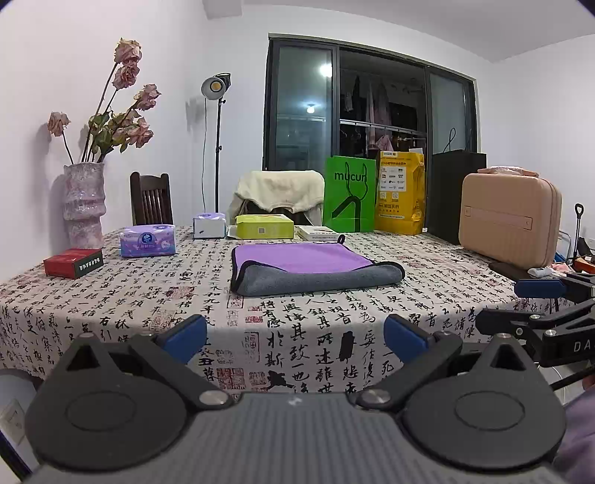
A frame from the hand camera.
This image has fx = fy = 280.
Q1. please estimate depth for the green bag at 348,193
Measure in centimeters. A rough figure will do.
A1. ~94 centimeters

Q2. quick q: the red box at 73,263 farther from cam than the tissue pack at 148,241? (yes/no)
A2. no

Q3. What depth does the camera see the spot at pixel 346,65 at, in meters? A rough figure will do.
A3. ~2.99 meters

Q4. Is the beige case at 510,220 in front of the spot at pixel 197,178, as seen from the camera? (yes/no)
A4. yes

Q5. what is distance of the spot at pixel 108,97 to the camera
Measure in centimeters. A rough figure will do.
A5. ~72 centimeters

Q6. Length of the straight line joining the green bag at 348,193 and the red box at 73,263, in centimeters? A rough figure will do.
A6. ~84 centimeters

